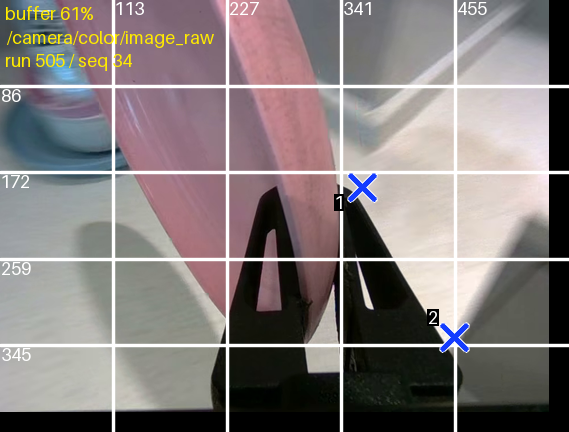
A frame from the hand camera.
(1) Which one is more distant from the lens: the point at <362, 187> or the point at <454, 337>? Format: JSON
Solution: {"result": "point at <362, 187>"}
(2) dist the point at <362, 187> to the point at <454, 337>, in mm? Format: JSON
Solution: {"result_mm": 177}
